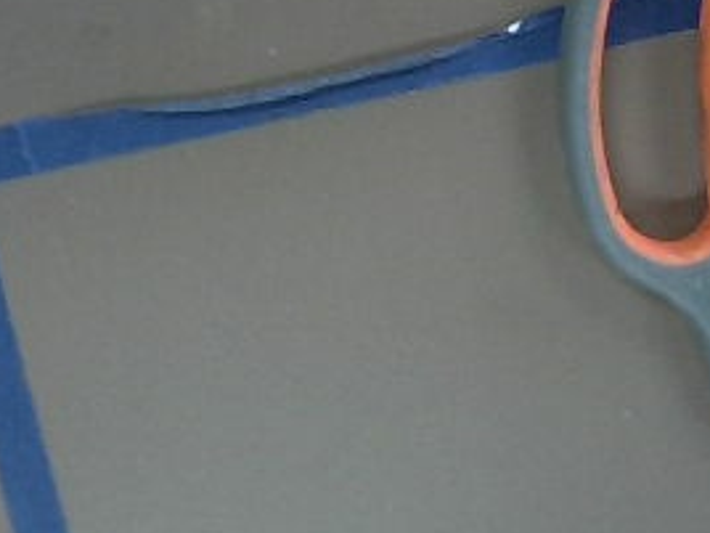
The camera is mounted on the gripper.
### What is the Euclidean distance between the surface at (523, 510) and the surface at (300, 62), in inches?
3.9

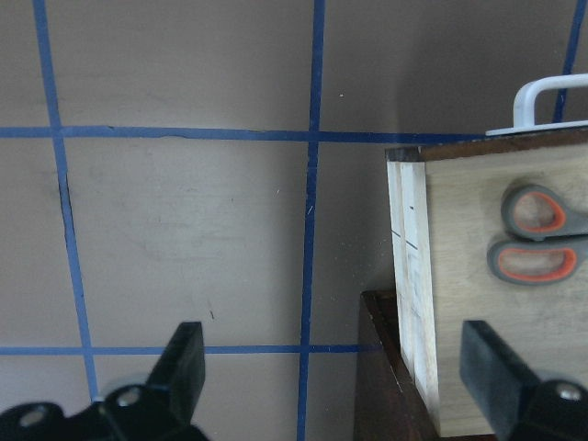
### What is the Euclidean distance between the surface at (561, 91) and the surface at (1, 66), in inches?
20.4

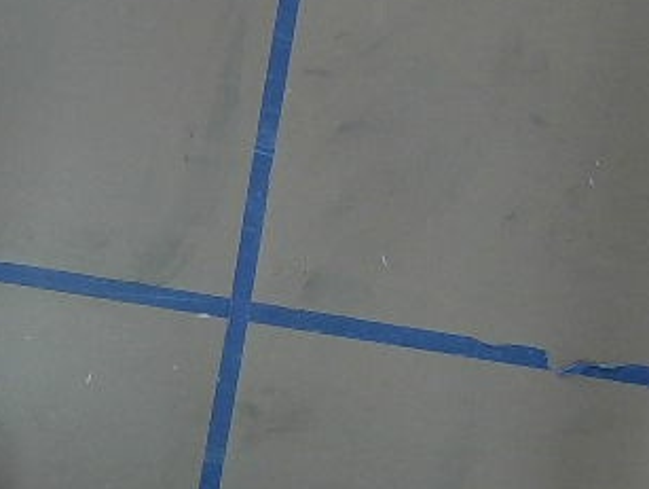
### What is the Euclidean distance between the surface at (94, 363) and the surface at (201, 358), in inches?
2.0

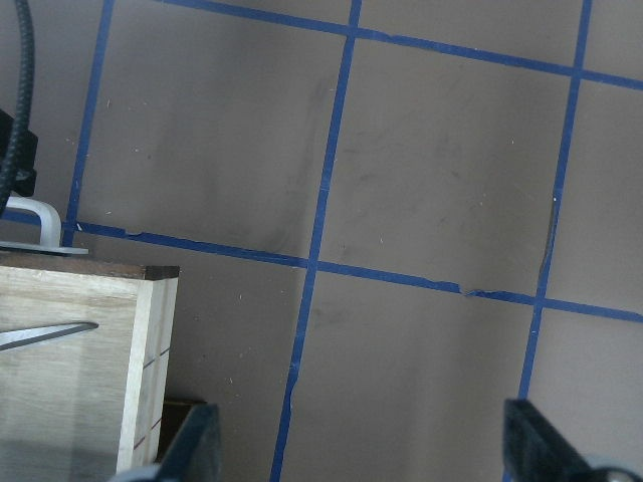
### What is the Euclidean distance between the surface at (263, 236) and the surface at (25, 328), in inches?
8.5

